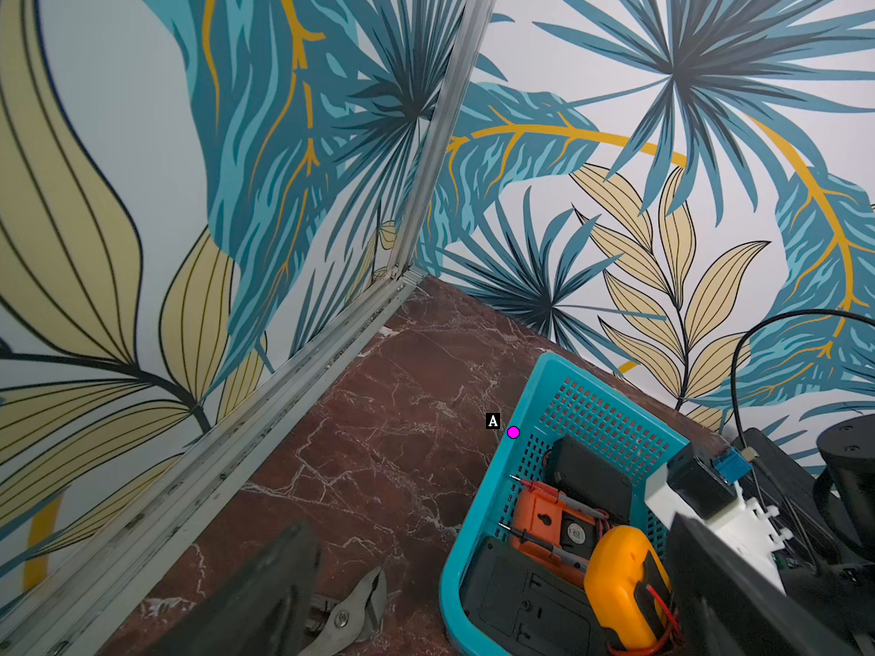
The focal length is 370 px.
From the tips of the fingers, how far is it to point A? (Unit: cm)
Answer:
29.0 cm
